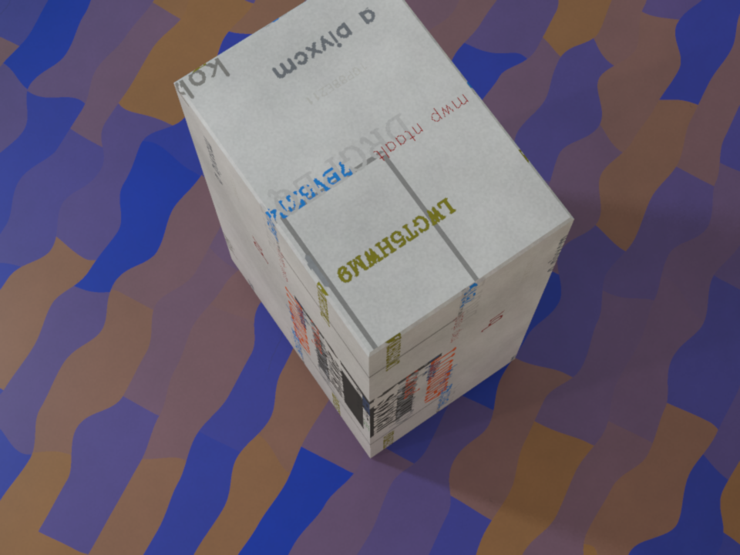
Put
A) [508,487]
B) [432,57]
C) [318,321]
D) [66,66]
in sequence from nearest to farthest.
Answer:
[432,57] → [318,321] → [508,487] → [66,66]

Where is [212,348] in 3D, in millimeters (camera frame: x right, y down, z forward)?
(-57, 26, 502)

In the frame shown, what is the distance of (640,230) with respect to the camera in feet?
1.688

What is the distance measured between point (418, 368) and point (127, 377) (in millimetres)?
144

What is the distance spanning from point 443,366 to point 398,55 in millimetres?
103

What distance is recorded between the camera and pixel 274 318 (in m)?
0.502

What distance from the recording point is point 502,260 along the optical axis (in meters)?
0.347

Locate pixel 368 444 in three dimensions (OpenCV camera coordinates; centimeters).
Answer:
(0.0, 5.6, 46.5)

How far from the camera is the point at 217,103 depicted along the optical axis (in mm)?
360

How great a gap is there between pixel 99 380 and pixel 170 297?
39mm

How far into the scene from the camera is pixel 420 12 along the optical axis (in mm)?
540

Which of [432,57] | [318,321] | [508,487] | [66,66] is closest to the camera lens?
[432,57]

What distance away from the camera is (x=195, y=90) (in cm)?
36.1

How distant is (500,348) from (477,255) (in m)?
0.115

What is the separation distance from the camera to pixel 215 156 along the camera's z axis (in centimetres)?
37.5

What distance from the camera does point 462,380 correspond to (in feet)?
1.532

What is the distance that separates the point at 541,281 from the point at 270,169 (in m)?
0.092

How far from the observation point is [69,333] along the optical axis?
0.504 meters

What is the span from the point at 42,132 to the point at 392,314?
234mm

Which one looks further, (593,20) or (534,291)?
(593,20)

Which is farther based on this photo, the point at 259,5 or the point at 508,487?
the point at 259,5

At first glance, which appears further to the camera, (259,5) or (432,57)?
(259,5)

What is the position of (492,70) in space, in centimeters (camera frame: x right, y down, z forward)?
(4.7, -8.0, 53.3)
